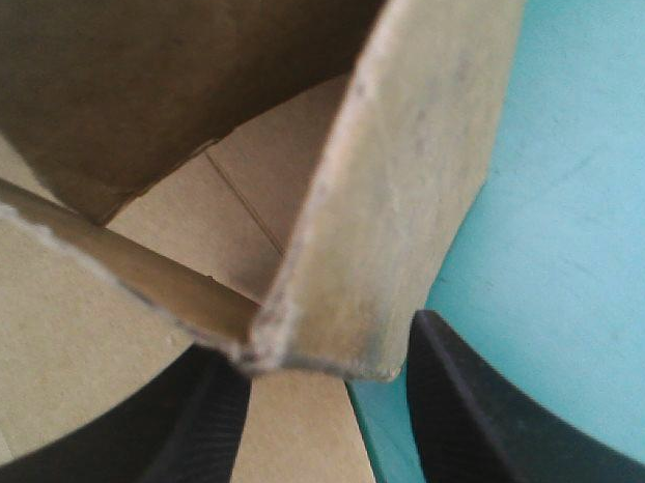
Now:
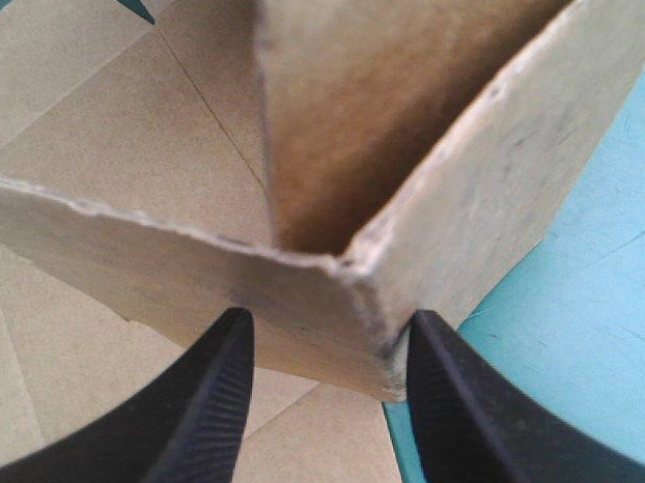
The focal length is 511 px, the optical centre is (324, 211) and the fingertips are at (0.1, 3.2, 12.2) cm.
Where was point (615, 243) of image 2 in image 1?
[556, 175]
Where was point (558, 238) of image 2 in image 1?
[501, 176]
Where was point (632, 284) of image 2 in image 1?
[572, 216]
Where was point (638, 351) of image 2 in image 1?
[581, 283]
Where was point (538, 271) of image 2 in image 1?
[488, 211]
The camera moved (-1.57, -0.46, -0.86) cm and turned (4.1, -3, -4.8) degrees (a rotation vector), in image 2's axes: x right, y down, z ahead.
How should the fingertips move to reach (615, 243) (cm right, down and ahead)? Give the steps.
In image 1: (556, 175)
Lens distortion: small
Corrected for the turn = (556, 175) rotated by (-4.1, 3, 4.8) degrees = (590, 232)
Parallax in x = 590 − 615 = -25 px
Pixels from centre = 590 − 324 = 266 px
Depth = (focal length × move right − pixels from centre × move ahead) / parallax = (511 × (-1.57) − 266 × (-0.86)) / (-25) = (-802.27 − (-228.76)) / (-25) = -573.51 / (-25) = 22.9 cm
Right of the camera = (x − centre x) × depth / focal length = (615 − 324) × 22.9 / 511 = 13.0 cm
Down from the camera = (y − centre y) × depth / focal length = (243 − 211) × 22.9 / 511 = 1.4 cm
Offset = (right, down, depth) − fingertips = (13.0, 1.4, 22.9) − (0.1, 3.2, 12.2) = (12.9, -1.8, 10.7) cm
Between the fingers? no
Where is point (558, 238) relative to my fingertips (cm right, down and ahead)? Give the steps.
In image 1: (501, 176)
Lens distortion: small
Corrected for the turn = (501, 176) rotated by (-4.1, 3, 4.8) degrees = (532, 229)
Parallax in x = 532 − 558 = -26 px
Pixels from centre = 532 − 324 = 208 px
Depth = (focal length × move right − pixels from centre × move ahead) / parallax = (511 × (-1.57) − 208 × (-0.86)) / (-26) = (-802.27 − (-178.88)) / (-26) = -623.39 / (-26) = 24.0 cm
Right of the camera = (x − centre x) × depth / focal length = (558 − 324) × 24.0 / 511 = 11.0 cm
Down from the camera = (y − centre y) × depth / focal length = (238 − 211) × 24.0 / 511 = 1.3 cm
Offset = (right, down, depth) − fingertips = (11.0, 1.3, 24.0) − (0.1, 3.2, 12.2) = (10.9, -1.9, 11.8) cm
Between the fingers? no
